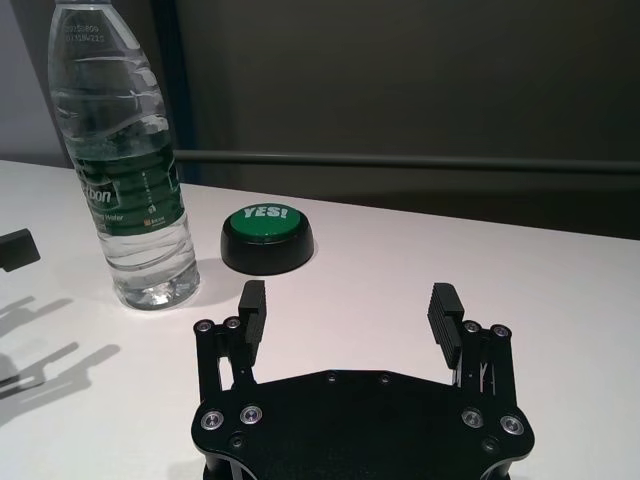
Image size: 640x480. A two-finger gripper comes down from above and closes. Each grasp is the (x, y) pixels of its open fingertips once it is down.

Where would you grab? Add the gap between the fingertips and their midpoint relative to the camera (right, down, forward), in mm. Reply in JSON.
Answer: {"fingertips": [[233, 267], [315, 234]], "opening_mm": 89, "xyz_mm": [-41, 5, 358]}

